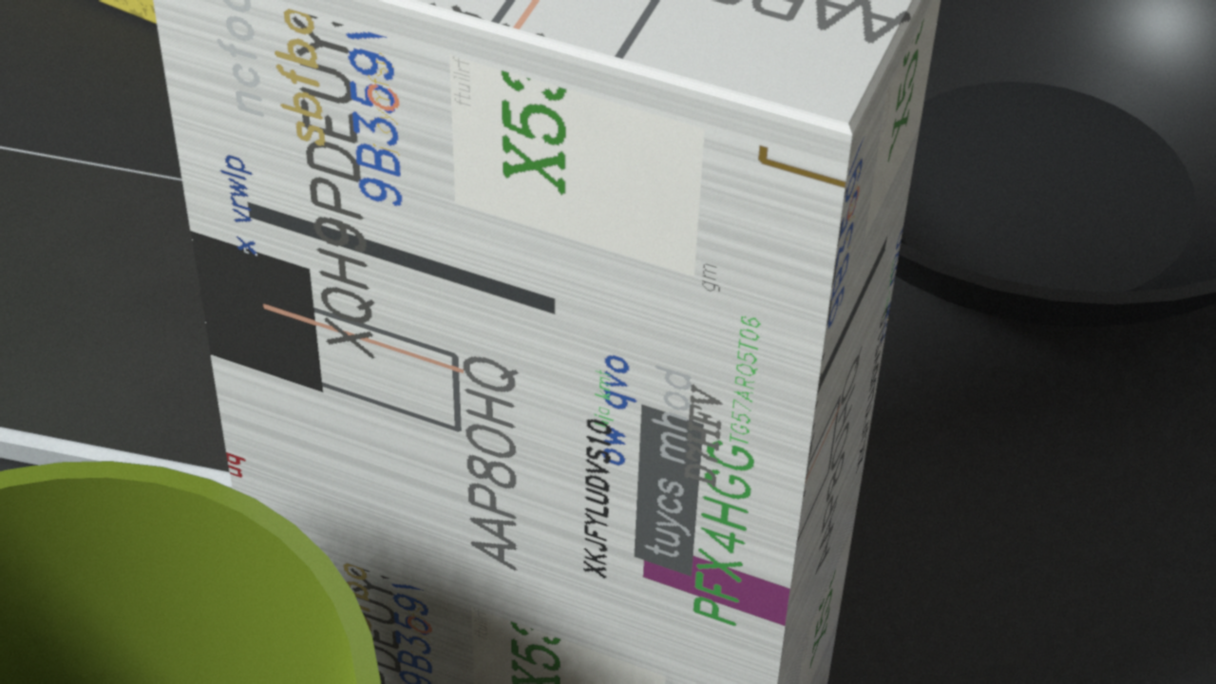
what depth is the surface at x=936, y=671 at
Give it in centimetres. 39 cm
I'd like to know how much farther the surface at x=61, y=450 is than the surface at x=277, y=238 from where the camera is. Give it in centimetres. 12 cm
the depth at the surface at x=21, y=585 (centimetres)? 32 cm
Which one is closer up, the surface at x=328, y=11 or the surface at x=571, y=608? the surface at x=328, y=11
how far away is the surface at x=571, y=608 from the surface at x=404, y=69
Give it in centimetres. 10 cm
